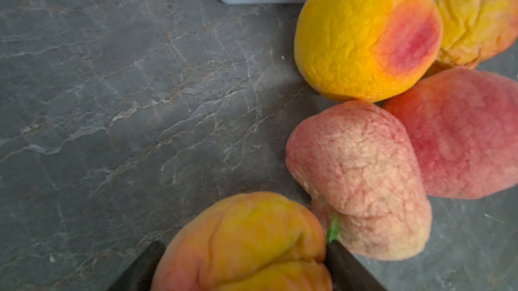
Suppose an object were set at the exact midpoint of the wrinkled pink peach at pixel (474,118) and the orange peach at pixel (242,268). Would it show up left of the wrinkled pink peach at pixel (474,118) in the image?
yes
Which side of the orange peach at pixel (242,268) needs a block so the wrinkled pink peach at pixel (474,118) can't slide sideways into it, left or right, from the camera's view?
right
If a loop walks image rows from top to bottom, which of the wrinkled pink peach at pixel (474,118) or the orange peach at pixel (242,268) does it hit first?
the wrinkled pink peach
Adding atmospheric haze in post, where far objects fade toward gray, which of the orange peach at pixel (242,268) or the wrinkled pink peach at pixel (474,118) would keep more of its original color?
the orange peach
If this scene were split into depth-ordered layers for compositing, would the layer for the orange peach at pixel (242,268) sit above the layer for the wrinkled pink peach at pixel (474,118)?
yes
